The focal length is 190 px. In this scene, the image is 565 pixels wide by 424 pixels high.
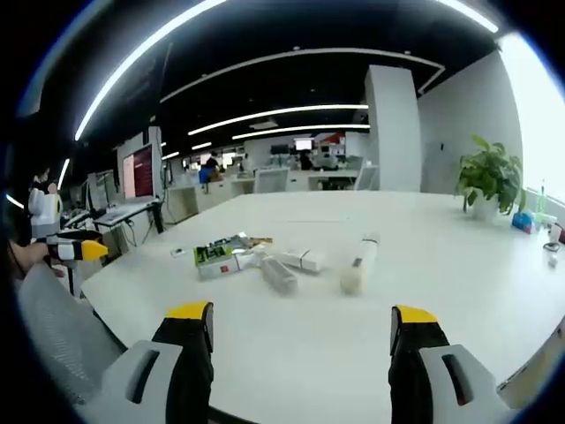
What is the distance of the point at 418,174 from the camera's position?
249.7 centimetres

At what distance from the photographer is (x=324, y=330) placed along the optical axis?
21.0 centimetres

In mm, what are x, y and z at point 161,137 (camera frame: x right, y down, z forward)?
(-4108, -2595, 4381)

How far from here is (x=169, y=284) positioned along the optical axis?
31.0cm

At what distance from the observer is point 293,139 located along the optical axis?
5.60 m

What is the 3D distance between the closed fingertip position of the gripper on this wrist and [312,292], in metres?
0.17

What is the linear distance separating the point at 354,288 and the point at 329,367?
138 millimetres

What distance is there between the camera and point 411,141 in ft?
7.78

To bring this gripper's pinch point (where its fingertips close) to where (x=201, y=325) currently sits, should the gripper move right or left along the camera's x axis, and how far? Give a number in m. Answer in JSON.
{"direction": "left", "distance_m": 0.055}

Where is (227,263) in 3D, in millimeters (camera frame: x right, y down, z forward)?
(-129, 87, 347)

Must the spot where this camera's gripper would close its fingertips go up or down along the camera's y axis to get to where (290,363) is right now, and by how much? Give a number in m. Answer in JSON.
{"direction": "down", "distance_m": 0.106}

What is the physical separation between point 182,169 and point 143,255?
568.5 cm

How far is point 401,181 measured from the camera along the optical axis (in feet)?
8.57

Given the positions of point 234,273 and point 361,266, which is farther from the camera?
point 234,273

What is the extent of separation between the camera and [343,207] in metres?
0.79

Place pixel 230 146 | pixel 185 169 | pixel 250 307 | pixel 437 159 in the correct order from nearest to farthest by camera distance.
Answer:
1. pixel 250 307
2. pixel 437 159
3. pixel 185 169
4. pixel 230 146

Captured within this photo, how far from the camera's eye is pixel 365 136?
5.26 m

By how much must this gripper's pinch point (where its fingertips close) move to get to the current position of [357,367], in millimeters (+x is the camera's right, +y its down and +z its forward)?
(60, 106, 19)

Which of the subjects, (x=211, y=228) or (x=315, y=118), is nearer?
(x=211, y=228)

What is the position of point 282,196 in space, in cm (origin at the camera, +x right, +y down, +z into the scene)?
(-6.4, -14.0, 111.4)

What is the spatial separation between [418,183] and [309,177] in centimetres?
184.8

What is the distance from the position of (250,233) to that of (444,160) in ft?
11.53

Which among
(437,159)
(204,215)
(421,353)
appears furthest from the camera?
(437,159)

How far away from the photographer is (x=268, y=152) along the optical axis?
576.7 centimetres

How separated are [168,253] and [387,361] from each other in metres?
0.57

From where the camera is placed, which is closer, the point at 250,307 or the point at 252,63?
the point at 250,307

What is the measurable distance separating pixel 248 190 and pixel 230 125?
368.9cm
